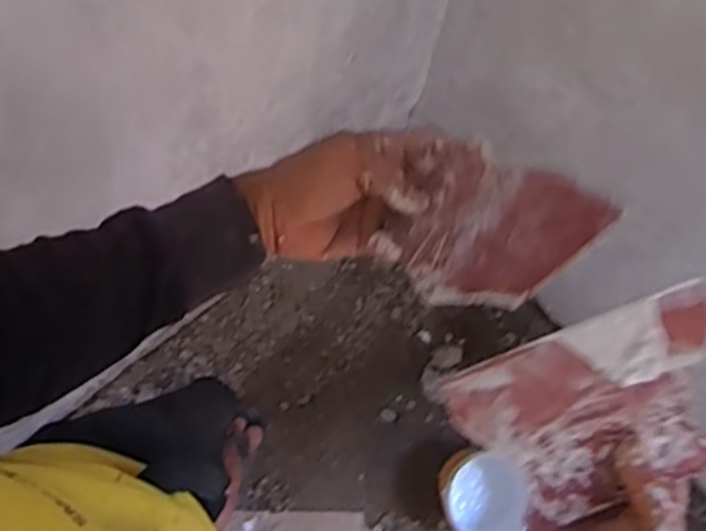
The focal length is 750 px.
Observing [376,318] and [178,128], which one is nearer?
[178,128]

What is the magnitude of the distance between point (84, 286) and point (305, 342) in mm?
1032

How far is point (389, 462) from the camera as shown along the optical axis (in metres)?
1.423

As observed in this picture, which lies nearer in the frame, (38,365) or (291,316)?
(38,365)

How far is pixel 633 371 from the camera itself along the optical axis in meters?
0.466

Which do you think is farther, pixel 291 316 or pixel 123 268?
pixel 291 316

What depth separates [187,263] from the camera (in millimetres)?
476

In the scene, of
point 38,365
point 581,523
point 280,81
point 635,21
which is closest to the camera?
point 38,365

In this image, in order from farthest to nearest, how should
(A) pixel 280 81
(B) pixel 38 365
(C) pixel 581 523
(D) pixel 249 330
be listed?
(D) pixel 249 330 > (A) pixel 280 81 > (C) pixel 581 523 > (B) pixel 38 365

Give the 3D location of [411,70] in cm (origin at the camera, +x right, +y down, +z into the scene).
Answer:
(8.7, -28.9, 111.2)

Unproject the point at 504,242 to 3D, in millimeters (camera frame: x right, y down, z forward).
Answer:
(91, -14, 451)

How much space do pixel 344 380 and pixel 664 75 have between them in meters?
0.880

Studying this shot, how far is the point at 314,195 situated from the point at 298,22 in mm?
352

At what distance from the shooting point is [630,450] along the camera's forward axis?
0.474m

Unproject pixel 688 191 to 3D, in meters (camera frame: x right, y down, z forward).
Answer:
(0.377, -0.083, 0.846)

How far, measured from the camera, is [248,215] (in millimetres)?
484

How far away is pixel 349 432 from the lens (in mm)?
1440

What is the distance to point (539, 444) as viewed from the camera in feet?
1.556

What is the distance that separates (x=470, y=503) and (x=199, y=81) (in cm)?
93.6

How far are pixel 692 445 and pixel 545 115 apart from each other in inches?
22.82

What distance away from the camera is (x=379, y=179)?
1.608ft

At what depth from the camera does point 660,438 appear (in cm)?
48.6

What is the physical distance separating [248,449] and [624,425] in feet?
3.362
